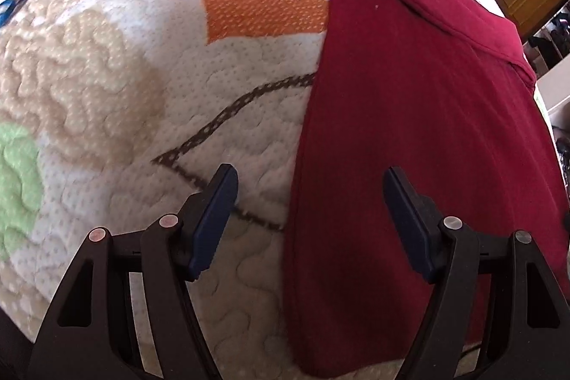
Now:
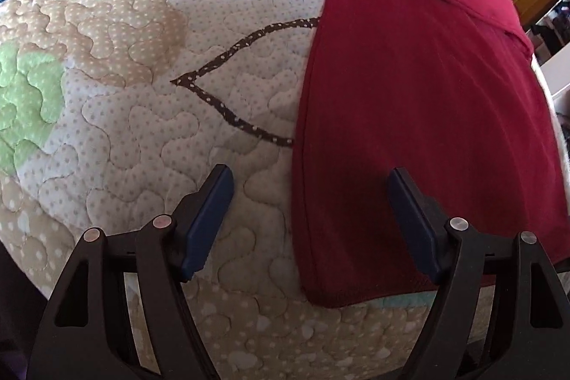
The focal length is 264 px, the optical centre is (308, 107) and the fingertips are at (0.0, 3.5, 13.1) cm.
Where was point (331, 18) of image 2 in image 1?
[328, 73]
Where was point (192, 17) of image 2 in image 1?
[172, 79]
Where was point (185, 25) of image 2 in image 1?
[164, 89]
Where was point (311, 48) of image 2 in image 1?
[304, 113]
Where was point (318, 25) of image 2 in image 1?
[313, 83]
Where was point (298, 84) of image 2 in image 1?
[290, 160]
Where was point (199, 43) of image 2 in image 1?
[179, 112]
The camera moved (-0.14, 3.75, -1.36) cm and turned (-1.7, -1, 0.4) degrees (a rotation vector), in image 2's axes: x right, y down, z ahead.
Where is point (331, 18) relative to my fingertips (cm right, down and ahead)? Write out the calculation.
Same point in image 1: (328, 73)
Lens distortion: too large to triangulate
Depth ≈ 18.3 cm
Right of the camera ≈ 1.6 cm
Down from the camera ≈ -6.5 cm
From the fingertips = (right, down, depth) − fingertips = (1.6, -6.5, 18.3) − (0.0, 3.5, 13.1) = (1.6, -10.0, 5.2) cm
If I closed now, would that point be between the fingertips? no
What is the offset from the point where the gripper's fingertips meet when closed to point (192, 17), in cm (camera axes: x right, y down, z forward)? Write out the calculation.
Same point in image 1: (172, 79)
Lens distortion: too large to triangulate
Depth ≈ 14.8 cm
Right of the camera ≈ -7.3 cm
Down from the camera ≈ -5.7 cm
From the fingertips = (right, down, depth) − fingertips = (-7.3, -5.7, 14.8) − (0.0, 3.5, 13.1) = (-7.3, -9.2, 1.7) cm
If I closed now, would that point be between the fingertips? no
